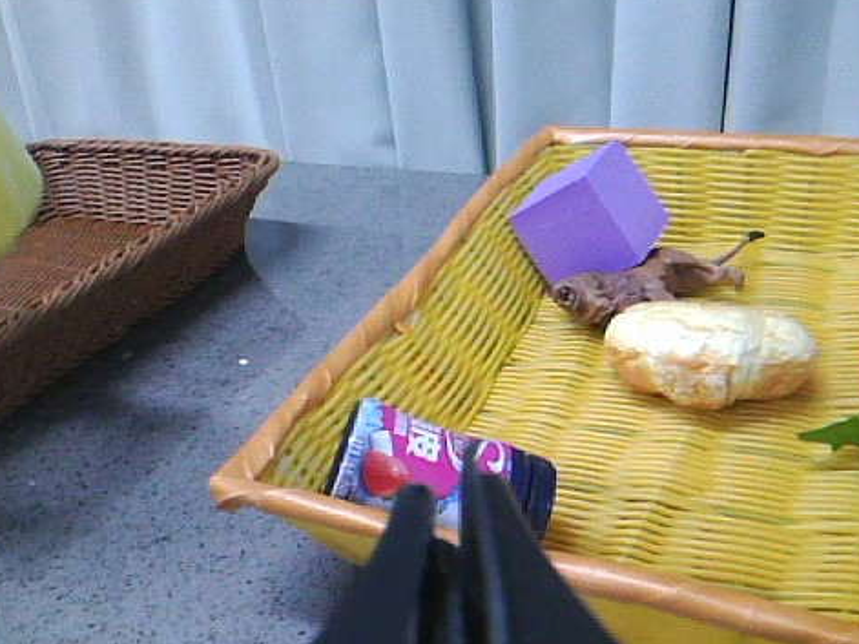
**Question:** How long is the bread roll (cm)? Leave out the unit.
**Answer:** 9.3

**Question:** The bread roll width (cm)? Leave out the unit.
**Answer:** 4.9

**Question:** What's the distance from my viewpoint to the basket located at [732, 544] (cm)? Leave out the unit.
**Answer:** 35.3

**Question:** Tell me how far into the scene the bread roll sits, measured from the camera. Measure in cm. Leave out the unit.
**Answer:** 40.0

